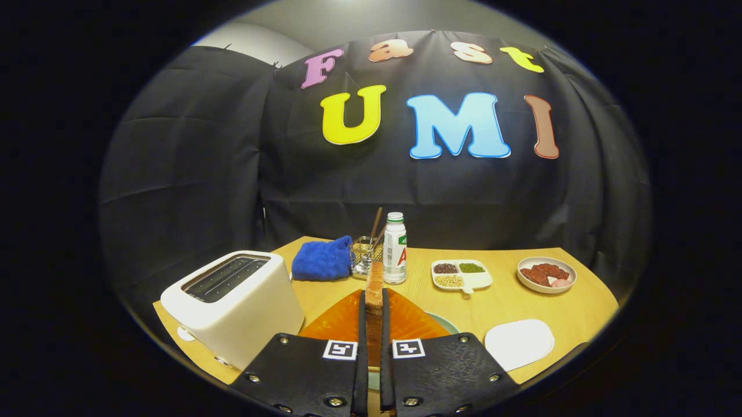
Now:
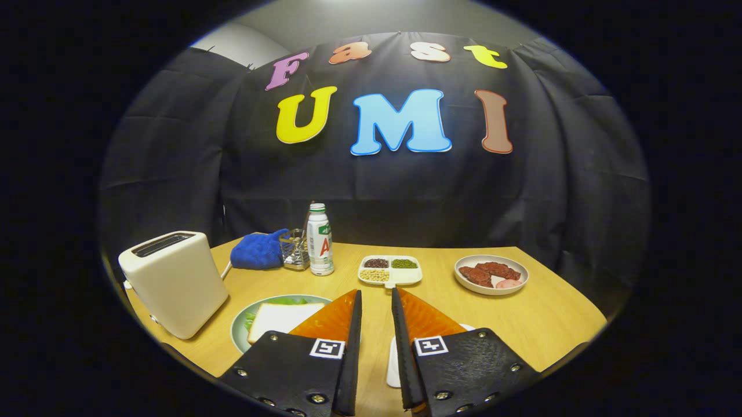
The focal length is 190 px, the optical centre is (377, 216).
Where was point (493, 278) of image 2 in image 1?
[549, 278]
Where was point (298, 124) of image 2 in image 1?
[347, 124]
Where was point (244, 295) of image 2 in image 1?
[316, 312]
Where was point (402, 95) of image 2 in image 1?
[456, 98]
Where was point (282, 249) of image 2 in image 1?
[350, 259]
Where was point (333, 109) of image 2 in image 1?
[384, 109]
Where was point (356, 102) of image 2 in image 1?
[409, 102]
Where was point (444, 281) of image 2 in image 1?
[509, 283]
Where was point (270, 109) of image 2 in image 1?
[311, 108]
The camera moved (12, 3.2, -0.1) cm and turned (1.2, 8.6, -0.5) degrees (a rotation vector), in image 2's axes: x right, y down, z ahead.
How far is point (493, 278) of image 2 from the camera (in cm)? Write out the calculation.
Same point in image 1: (549, 278)
Lens distortion: too large to triangulate
Estimated depth ≈ 39.6 cm
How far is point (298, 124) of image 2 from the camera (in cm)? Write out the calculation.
Same point in image 1: (347, 124)
Lens distortion: too large to triangulate
Estimated depth ≈ 68.6 cm
